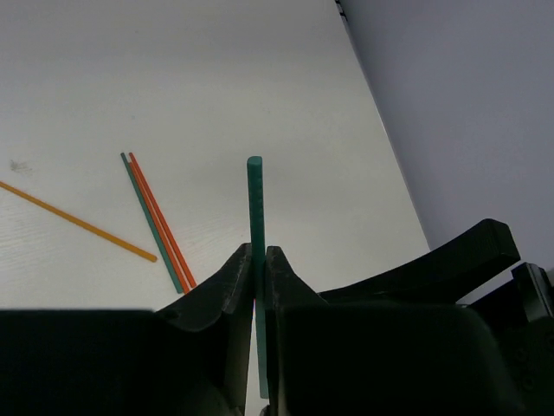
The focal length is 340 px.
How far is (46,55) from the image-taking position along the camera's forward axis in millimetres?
399

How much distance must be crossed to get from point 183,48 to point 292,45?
0.693 ft

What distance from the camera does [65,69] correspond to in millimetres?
406

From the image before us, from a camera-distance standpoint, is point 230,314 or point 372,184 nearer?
point 230,314

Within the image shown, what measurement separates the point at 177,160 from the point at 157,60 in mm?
149

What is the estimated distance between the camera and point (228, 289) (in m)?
0.09

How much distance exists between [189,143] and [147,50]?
5.58 inches

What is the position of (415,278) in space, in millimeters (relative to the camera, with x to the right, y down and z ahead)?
(69, 32, 163)

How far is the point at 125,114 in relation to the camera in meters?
0.43

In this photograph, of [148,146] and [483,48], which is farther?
[483,48]

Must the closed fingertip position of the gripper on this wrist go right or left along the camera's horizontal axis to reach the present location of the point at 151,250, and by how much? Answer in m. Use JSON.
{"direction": "left", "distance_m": 0.142}

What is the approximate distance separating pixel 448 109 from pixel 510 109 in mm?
101

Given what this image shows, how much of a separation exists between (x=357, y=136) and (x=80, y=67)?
461mm

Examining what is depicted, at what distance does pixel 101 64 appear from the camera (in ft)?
1.41

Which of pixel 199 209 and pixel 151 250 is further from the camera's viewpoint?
pixel 199 209

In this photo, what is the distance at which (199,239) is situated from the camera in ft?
1.46

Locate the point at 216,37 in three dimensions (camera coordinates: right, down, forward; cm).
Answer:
(-8.9, -27.6, 53.0)

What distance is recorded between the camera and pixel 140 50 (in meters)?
0.46

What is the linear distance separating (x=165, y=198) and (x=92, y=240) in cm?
9.9

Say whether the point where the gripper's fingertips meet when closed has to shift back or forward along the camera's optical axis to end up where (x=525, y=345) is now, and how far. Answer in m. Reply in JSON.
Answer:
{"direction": "back", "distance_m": 0.020}

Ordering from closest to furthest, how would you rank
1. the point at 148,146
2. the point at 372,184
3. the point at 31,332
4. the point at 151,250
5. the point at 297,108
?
the point at 31,332
the point at 151,250
the point at 148,146
the point at 297,108
the point at 372,184

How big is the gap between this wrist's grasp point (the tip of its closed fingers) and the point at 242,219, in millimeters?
335

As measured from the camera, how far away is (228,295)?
90 mm

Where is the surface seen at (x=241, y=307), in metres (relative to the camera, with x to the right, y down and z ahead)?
(-0.009, 0.027, 0.097)

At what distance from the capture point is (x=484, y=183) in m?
0.61

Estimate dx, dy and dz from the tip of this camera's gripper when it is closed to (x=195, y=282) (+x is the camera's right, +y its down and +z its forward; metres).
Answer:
(-0.094, 0.070, 0.279)

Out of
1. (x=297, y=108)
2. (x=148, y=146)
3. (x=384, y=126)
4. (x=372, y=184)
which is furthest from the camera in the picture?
(x=384, y=126)
